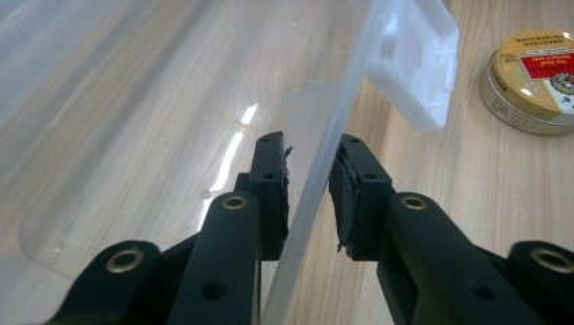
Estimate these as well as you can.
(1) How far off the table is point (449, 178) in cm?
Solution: 0.0 cm
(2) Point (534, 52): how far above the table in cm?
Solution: 2.4 cm
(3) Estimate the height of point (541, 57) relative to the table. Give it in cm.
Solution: 2.3 cm
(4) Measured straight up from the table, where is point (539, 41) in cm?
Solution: 2.3 cm
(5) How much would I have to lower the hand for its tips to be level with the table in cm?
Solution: 6.8 cm
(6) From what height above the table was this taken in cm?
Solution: 16.9 cm
